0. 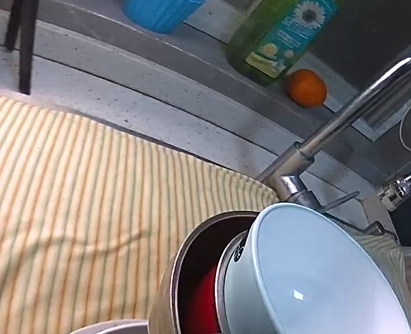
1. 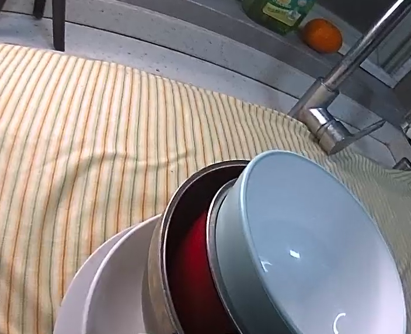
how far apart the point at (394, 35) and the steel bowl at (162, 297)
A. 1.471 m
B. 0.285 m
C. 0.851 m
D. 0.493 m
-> C. 0.851 m
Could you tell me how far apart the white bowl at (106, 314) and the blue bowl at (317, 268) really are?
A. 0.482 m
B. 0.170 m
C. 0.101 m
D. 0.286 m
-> C. 0.101 m
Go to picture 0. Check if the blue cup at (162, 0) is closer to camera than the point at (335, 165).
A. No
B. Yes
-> B. Yes
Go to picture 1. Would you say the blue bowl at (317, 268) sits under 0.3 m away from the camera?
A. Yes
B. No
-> A. Yes
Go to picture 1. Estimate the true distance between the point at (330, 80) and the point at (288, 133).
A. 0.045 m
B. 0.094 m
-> B. 0.094 m
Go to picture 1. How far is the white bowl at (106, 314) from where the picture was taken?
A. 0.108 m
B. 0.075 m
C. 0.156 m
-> C. 0.156 m
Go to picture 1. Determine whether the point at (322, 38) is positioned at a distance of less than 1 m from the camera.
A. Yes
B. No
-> A. Yes
